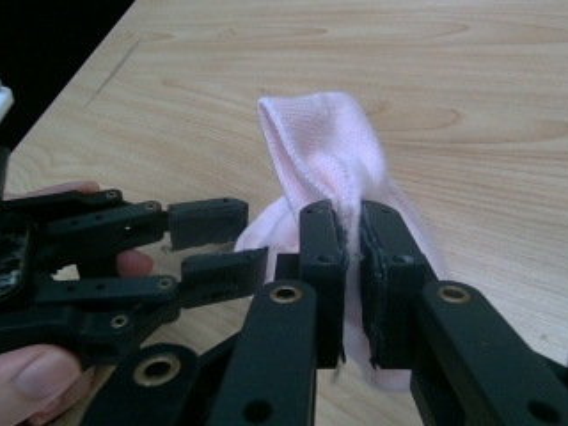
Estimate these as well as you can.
(1) Work out which of the spot at (387, 41) and the spot at (189, 263) is closer to the camera.
Solution: the spot at (189, 263)
(2) Work out which of the spot at (492, 279) and the spot at (112, 224) is closer to the camera.
Solution: the spot at (492, 279)
(3) Work out which of the spot at (313, 268) and the spot at (112, 304) is closer to the camera.
Solution: the spot at (313, 268)
